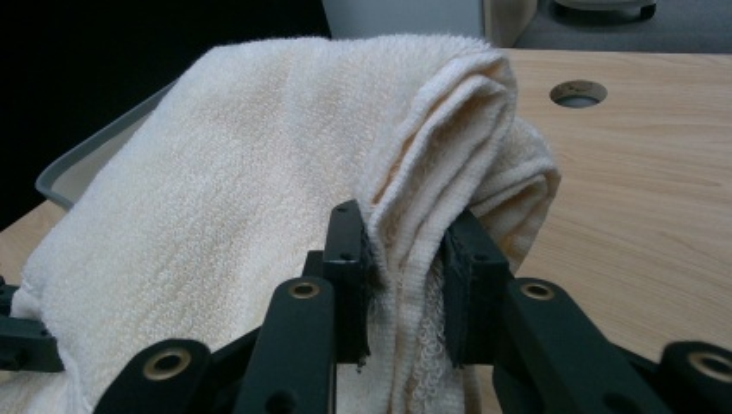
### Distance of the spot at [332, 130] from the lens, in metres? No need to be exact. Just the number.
0.12

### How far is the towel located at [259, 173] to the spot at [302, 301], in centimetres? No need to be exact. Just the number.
9

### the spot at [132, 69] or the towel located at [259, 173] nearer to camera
towel located at [259, 173]

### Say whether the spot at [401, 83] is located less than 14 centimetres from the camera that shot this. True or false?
True.

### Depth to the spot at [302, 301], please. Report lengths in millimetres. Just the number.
68

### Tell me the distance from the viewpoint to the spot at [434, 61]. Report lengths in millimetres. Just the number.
94

